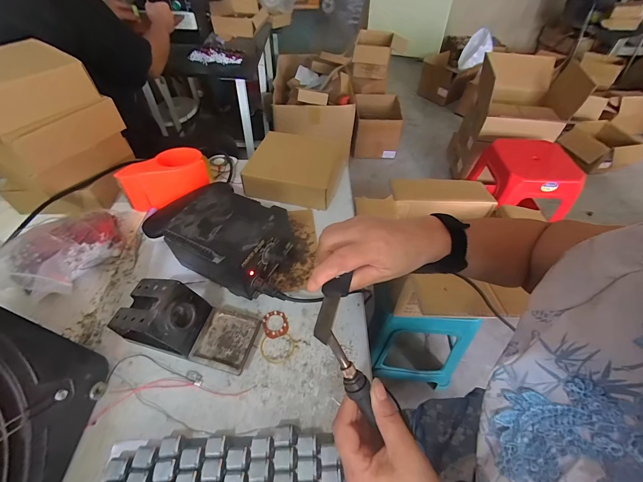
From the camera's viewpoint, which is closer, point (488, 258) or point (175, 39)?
point (488, 258)

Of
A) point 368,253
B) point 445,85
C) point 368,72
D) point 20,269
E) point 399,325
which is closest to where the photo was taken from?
point 368,253

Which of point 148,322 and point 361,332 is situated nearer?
point 148,322

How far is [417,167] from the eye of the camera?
6.296 feet

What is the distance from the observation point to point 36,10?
580 mm

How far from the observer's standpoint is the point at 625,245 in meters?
0.199

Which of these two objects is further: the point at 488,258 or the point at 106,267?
the point at 106,267

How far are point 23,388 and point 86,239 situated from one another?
206 millimetres

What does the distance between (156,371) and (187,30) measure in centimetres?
129.9

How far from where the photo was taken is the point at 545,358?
22.2 centimetres

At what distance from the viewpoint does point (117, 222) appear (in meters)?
0.500

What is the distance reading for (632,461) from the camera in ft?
0.536

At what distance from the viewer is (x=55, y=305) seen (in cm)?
41.1

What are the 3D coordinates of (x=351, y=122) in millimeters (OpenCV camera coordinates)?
(162, -632, 1601)

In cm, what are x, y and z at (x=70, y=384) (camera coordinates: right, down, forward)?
(-26.5, 15.2, 31.8)

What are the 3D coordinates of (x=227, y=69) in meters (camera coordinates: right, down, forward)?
(-0.352, -0.644, 1.128)

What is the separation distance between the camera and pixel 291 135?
5.501 feet

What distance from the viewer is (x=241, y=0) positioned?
1167mm

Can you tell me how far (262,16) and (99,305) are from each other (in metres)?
1.404

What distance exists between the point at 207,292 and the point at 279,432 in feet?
0.707

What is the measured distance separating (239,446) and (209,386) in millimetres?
76

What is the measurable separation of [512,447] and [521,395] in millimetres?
38

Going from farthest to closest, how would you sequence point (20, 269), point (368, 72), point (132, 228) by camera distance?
1. point (368, 72)
2. point (132, 228)
3. point (20, 269)
